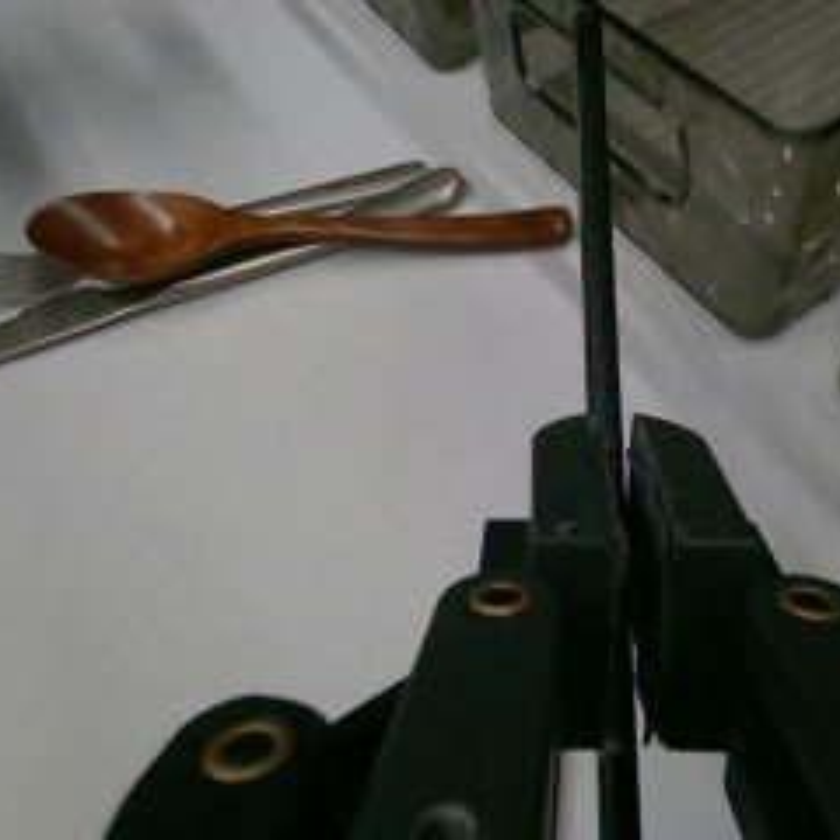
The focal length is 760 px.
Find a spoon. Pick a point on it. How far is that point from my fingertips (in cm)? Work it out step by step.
Where the fingertips would meet: at (594, 464), depth ≈ 11.2 cm
Spoon: at (131, 236), depth ≈ 25.5 cm
Forward = object depth - fingertip depth = 25.5 - 11.2 = 14.3 cm
Right of the fingertips ≈ -14.4 cm
Down from the fingertips ≈ -6.8 cm
Straight-line distance = sqrt(forward^2 + right^2 + down^2) = sqrt(14.3^2 + (-14.4)^2 + (-6.8)^2) = 21.4 cm
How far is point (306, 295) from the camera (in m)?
0.259
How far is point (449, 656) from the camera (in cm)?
6.2
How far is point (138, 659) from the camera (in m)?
0.200
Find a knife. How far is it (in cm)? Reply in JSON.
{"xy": [89, 306], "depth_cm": 26.5}
